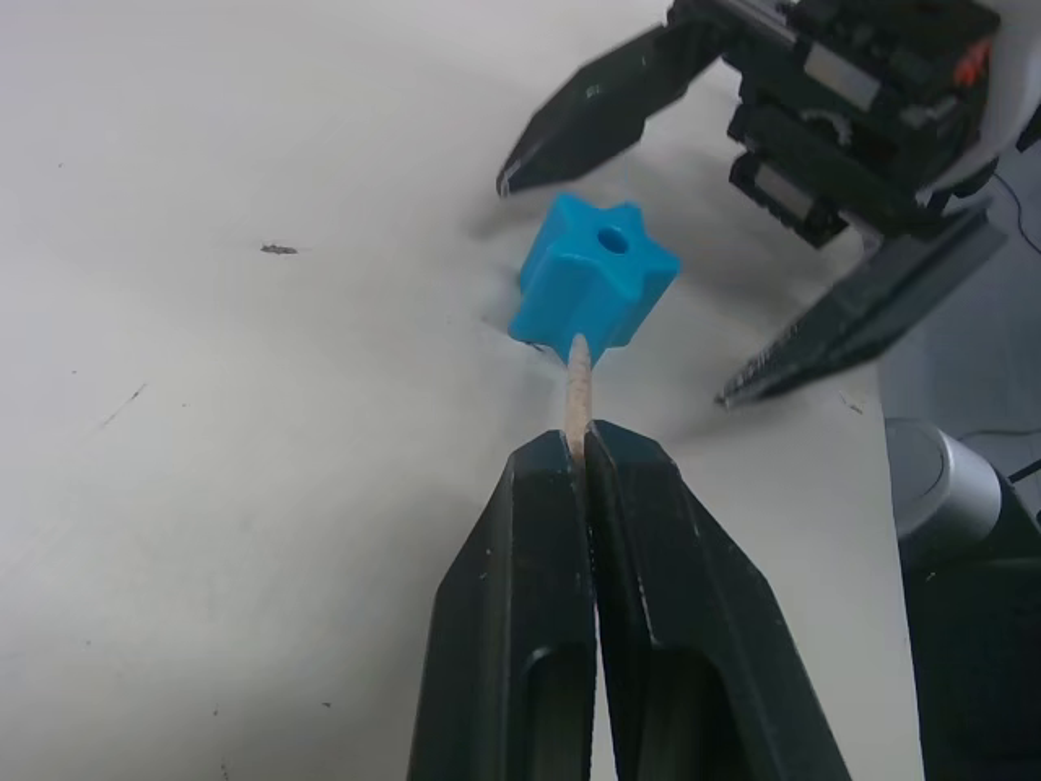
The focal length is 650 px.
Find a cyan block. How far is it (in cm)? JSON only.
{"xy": [594, 275], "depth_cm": 14.1}
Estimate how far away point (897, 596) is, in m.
0.15
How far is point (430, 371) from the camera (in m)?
0.14
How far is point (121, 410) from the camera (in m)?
0.12
